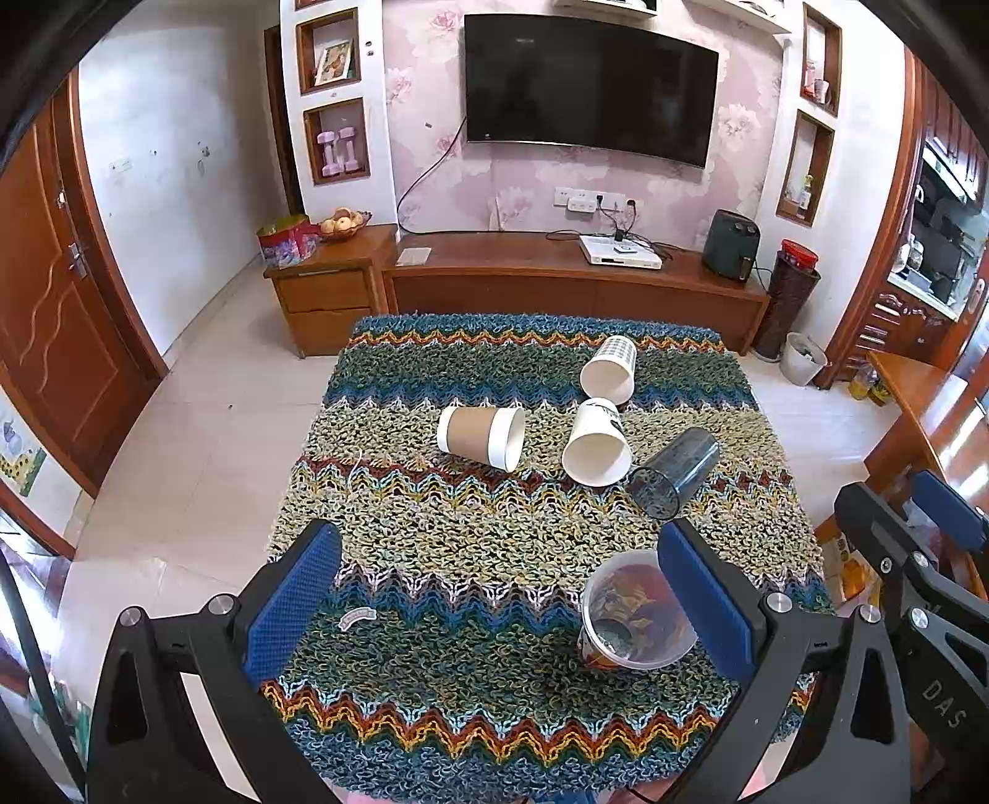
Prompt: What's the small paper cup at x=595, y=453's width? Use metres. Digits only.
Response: 0.066

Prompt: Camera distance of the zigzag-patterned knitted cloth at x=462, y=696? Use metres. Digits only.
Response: 0.265

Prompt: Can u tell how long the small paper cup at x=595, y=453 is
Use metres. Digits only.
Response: 0.092

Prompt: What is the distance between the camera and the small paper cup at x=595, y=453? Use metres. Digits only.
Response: 0.383

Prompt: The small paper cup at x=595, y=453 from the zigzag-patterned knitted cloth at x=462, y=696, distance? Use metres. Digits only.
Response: 0.272

